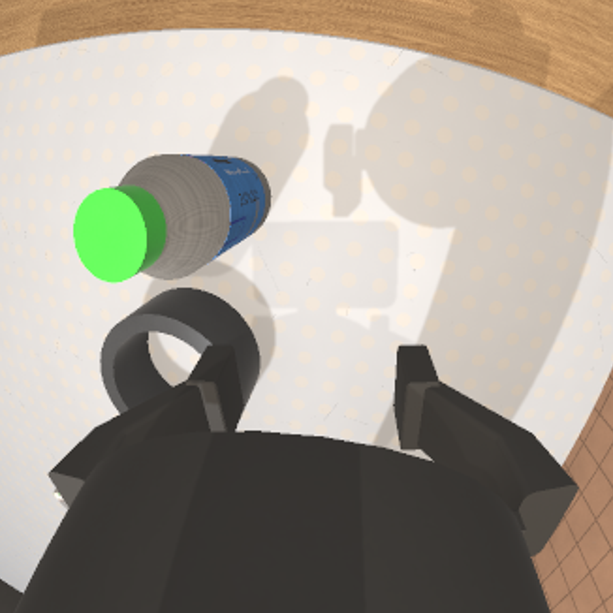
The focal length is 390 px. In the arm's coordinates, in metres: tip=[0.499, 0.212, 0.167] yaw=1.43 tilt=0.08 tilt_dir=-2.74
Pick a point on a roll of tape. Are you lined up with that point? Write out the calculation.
Roll of tape: pixel (181, 320)
Going straight down, the gripper lands at: (337, 278)
Error right in the picture ~ -0.082 m
Error up in the picture ~ -0.010 m
Picture right, in the arm's axes = (cos(yaw), sin(yaw)) = (cos(1.43), sin(1.43)) = (0.140, 0.990)
Picture up, in the arm's axes = (-sin(yaw), cos(yaw)) = (-0.990, 0.140)
Move = error right * picture right + error up * picture up = -0.082 * (0.140, 0.990) + (-0.010) * (-0.990, 0.140) = (-0.002, -0.083) m
New position = tip + move = (0.499, 0.212) + (-0.002, -0.083) = (0.497, 0.129) m
Distance to move = sqrt((-0.002)**2 + (-0.083)**2) = 0.083 m
Lined up (within 0.02 m)? 0.083 >= 0.02, so no
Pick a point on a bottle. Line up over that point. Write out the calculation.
Bottle: pixel (170, 217)
Going straight down, the gripper lands at: (337, 278)
Error right in the picture ~ -0.049 m
Error up in the picture ~ 0.053 m
Picture right, in the arm's axes = (cos(yaw), sin(yaw)) = (cos(1.43), sin(1.43)) = (0.140, 0.990)
Picture up, in the arm's axes = (-sin(yaw), cos(yaw)) = (-0.990, 0.140)
Move = error right * picture right + error up * picture up = -0.049 * (0.140, 0.990) + 0.053 * (-0.990, 0.140) = (-0.059, -0.041) m
New position = tip + move = (0.499, 0.212) + (-0.059, -0.041) = (0.440, 0.171) m
Distance to move = sqrt((-0.059)**2 + (-0.041)**2) = 0.072 m
Lined up already (within 0.02 m)? 0.072 >= 0.02, so no
